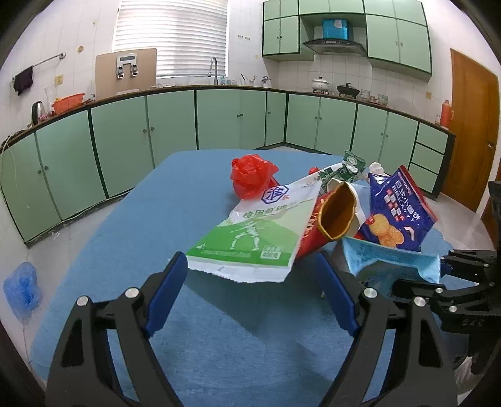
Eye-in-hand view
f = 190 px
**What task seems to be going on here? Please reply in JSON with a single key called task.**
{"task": "handling or clearing up snack packets and plastic bags on a table"}

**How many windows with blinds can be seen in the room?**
There is one window with blinds.

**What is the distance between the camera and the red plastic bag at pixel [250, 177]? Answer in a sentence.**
That's 24.4 cm.

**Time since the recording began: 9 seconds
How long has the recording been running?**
9 seconds

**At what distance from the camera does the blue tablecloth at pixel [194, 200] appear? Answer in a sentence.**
I'd say 29.1 cm.

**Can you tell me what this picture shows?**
A pair of black gripper jaws reaches over a blue-covered table with a pile of colourful packets and bags on it, in a kitchen with green cabinets.

